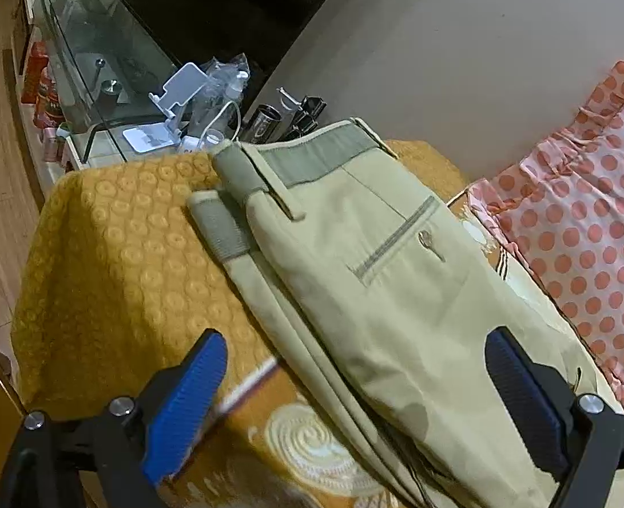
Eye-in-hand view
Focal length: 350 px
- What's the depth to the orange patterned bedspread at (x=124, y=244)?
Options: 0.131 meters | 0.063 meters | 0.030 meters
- 0.131 meters
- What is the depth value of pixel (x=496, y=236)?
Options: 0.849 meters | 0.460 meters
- 0.460 meters
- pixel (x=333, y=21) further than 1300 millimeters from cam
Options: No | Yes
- No
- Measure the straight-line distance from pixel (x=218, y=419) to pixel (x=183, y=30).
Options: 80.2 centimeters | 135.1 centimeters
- 80.2 centimeters
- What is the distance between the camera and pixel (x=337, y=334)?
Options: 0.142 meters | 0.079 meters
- 0.142 meters
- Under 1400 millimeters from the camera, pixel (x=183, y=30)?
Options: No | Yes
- Yes
